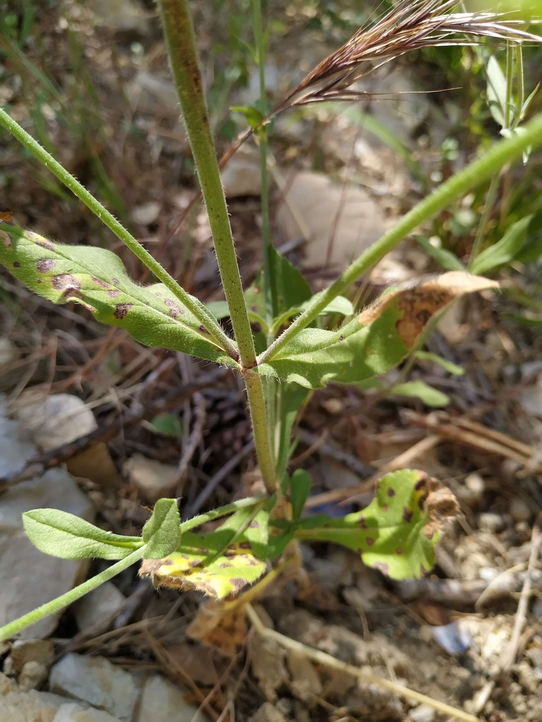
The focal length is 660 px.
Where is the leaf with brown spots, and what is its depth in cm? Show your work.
Position in the image: (369, 334)
Opposite edges: (265, 374), (488, 279)
Size in the image = sqrt((488 - 265)**2 + (374 - 279)**2) = 242 px
Actual size ~ 5.6 cm
Distance = focal length * actual size / size in the image = 660 * 5.6 / 242 = 15.3 cm
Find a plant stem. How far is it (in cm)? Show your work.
Position in the image: (260, 428)
Opposite edges: (248, 369), (272, 491)
Size in the image = sqrt((272 - 248)**2 + (491 - 369)**2) = 124 px
Actual size ~ 3.1 cm
Distance = focal length * actual size / size in the image = 660 * 3.1 / 124 = 16.5 cm
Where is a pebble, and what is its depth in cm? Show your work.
Position in the image: (54, 418)
Opposite edges: (15, 412), (97, 425)
Size in the image = sqrt((97 - 15)**2 + (425 - 412)**2) = 83 px
Actual size ~ 2.8 cm
Distance = focal length * actual size / size in the image = 660 * 2.8 / 83 = 22.3 cm
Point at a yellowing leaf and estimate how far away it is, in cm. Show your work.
Position in the image: (392, 524)
Opposite edges: (296, 537), (457, 508)
Size in the image = sqrt((457 - 296)**2 + (537 - 508)**2) = 164 px
Actual size ~ 4.5 cm
Distance = focal length * actual size / size in the image = 660 * 4.5 / 164 = 18.1 cm
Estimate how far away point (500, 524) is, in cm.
23.4
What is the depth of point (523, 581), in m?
0.215
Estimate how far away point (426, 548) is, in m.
0.174
